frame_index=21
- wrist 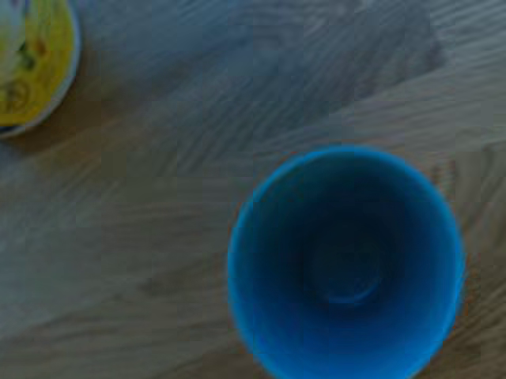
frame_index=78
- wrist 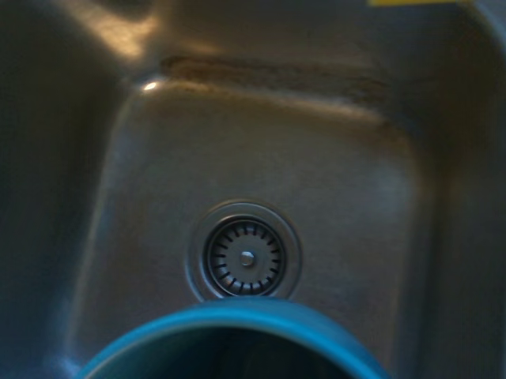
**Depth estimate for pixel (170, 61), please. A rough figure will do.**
~39 cm

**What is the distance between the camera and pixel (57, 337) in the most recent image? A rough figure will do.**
~38 cm

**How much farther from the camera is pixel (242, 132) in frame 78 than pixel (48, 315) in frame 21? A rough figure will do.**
10 cm

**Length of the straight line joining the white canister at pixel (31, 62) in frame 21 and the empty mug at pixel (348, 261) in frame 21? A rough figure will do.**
~21 cm

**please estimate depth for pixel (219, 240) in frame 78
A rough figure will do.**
~39 cm

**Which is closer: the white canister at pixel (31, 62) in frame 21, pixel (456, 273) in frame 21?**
pixel (456, 273) in frame 21

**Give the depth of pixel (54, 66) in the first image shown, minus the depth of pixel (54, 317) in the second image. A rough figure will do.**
-9 cm

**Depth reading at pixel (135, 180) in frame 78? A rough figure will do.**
~41 cm

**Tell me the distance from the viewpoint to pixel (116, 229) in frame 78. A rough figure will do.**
~40 cm

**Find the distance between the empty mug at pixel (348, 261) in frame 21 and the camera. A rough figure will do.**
~27 cm

